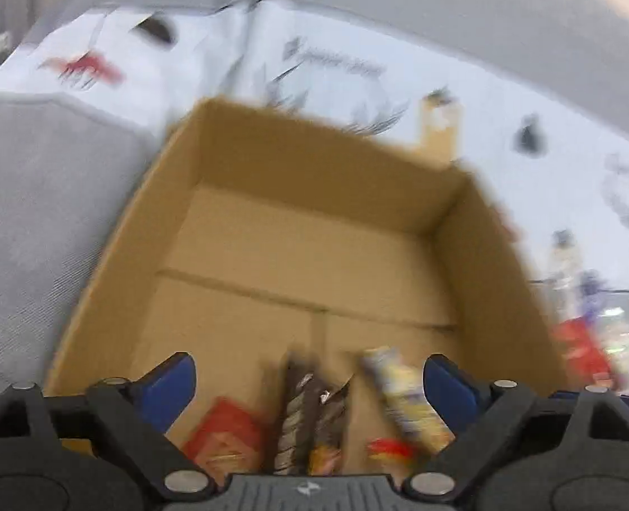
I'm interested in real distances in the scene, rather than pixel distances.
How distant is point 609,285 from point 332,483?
697 millimetres

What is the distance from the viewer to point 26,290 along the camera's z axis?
0.162m

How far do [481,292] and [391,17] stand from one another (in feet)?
1.330

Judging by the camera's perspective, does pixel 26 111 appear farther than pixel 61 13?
No

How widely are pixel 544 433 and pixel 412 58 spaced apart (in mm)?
551

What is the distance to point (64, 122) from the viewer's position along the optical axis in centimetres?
24.3

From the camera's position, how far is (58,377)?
143 millimetres

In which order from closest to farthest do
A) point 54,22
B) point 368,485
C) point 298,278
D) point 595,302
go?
1. point 368,485
2. point 298,278
3. point 54,22
4. point 595,302

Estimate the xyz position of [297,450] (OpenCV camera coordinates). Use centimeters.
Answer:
(-1.0, 11.5, 22.9)

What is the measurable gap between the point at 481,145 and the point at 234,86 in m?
0.346

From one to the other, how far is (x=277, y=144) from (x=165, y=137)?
0.379 feet

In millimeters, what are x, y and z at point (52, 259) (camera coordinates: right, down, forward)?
(-133, 2, 182)

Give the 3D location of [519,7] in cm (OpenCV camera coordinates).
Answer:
(34.5, -42.1, 55.4)

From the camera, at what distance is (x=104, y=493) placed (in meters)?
0.052

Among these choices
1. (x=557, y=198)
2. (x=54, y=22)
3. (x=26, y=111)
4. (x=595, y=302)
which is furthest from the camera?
(x=557, y=198)

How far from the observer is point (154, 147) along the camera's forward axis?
0.303 meters

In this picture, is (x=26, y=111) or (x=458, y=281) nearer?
(x=26, y=111)

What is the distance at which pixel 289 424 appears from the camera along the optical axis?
24.4cm

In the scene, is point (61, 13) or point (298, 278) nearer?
point (298, 278)

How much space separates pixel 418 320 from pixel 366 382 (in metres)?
0.092

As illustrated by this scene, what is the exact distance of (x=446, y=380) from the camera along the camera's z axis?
123mm

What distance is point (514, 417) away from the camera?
0.258 ft

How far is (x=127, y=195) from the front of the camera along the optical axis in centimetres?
25.1
